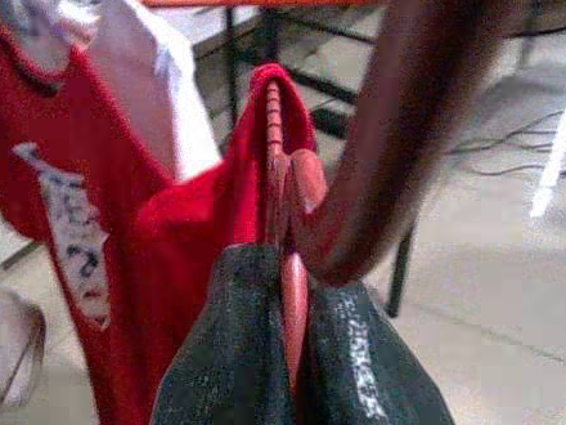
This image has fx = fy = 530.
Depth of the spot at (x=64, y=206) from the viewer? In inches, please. Approximately 16.5 inches
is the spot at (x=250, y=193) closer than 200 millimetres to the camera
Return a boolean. True
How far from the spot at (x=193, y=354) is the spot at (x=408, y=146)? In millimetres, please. Approximately 36 millimetres
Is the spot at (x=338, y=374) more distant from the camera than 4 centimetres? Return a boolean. True
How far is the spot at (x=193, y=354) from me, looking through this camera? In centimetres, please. Approximately 6.6 centimetres
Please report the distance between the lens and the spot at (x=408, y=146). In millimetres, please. Approximately 56 millimetres
